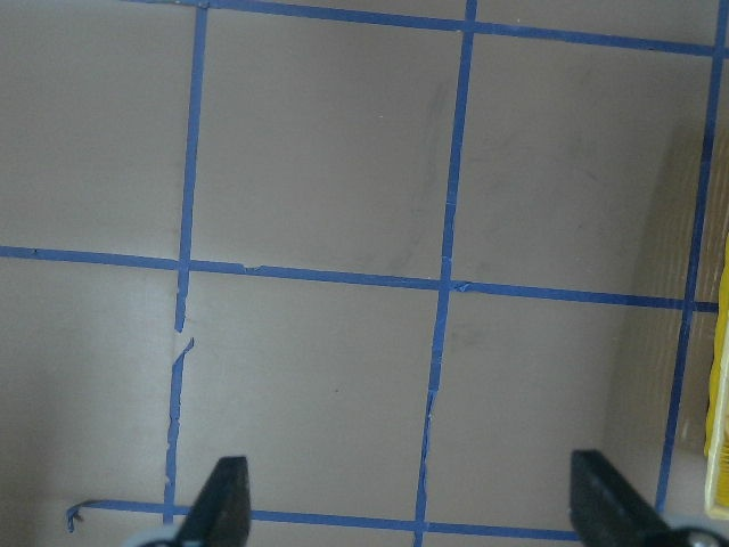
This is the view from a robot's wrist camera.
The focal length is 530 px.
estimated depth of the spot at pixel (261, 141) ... 48.1 cm
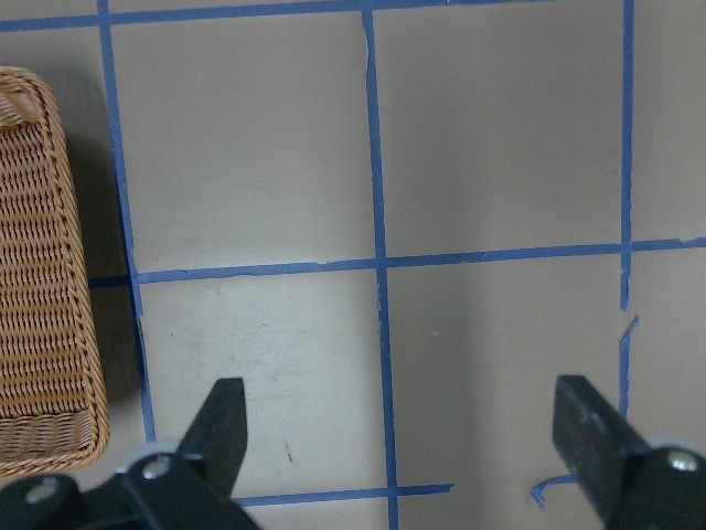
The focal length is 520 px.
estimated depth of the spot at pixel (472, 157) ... 48.8 cm
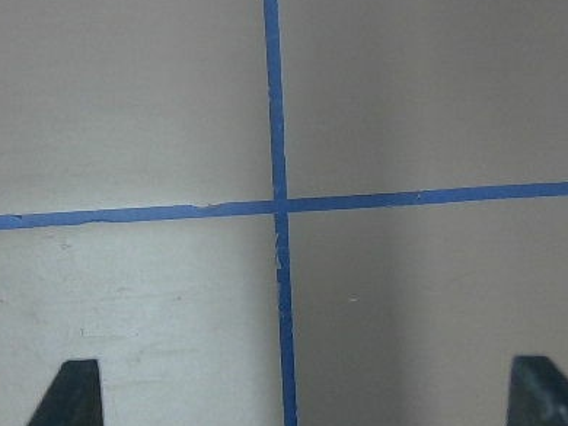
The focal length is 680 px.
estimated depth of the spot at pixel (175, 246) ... 49.3 cm
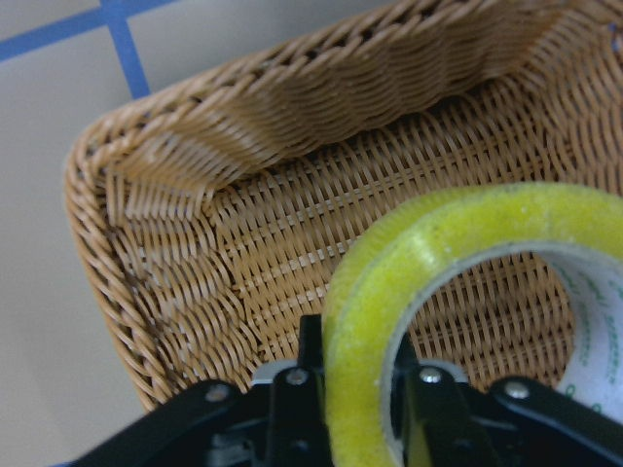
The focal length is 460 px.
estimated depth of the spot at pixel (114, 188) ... 19.0 cm
